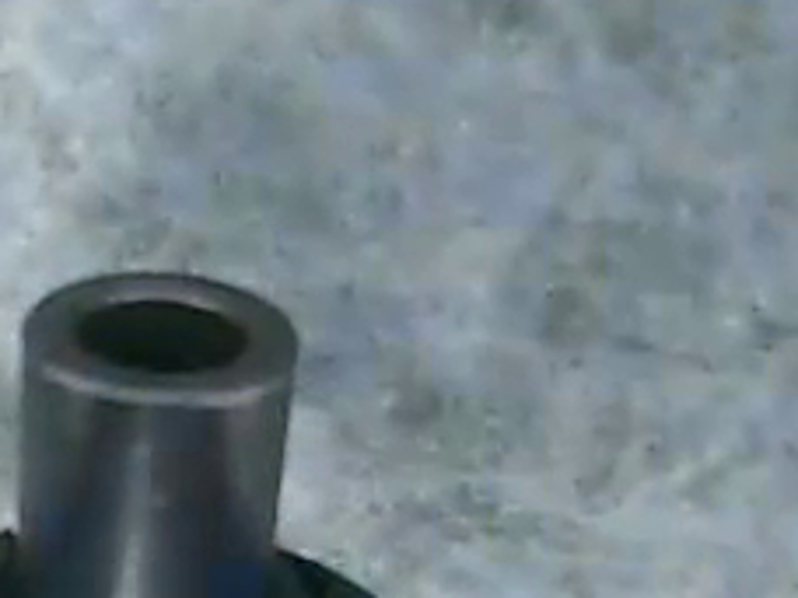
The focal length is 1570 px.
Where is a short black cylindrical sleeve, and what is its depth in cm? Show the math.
Location: (155, 512)
Edge pixels: (15, 537), (274, 550)
Size in pixels = √((274 − 15)² + (550 − 537)²) = 259 px
Actual size ≈ 1.9 cm
Distance from the camera = focal length × actual size ÷ size in pixels = 1570 × 1.9 ÷ 259 = 11.5 cm
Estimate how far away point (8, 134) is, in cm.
13.3
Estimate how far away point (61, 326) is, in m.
0.110
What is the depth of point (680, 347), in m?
0.136
